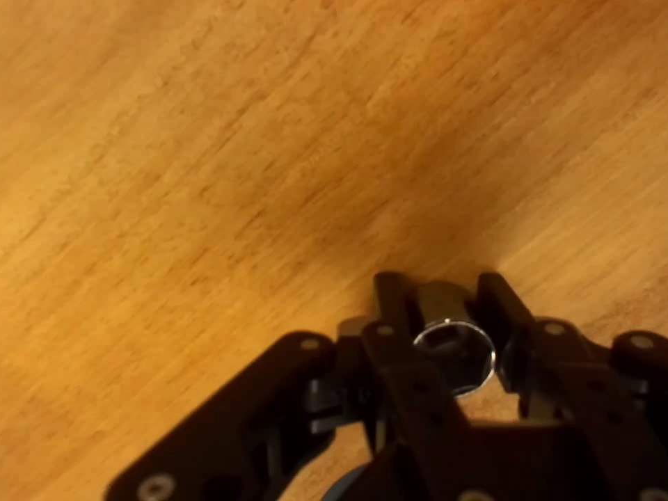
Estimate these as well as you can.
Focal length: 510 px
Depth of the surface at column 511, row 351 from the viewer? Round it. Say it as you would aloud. five inches
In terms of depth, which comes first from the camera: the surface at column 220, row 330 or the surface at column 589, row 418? the surface at column 589, row 418
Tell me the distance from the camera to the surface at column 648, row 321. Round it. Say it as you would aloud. seven inches
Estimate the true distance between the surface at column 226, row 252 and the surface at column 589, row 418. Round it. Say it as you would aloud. five inches
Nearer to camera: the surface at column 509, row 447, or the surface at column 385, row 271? the surface at column 509, row 447
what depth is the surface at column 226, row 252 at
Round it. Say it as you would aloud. seven inches
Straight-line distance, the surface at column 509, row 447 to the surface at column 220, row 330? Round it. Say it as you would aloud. four inches
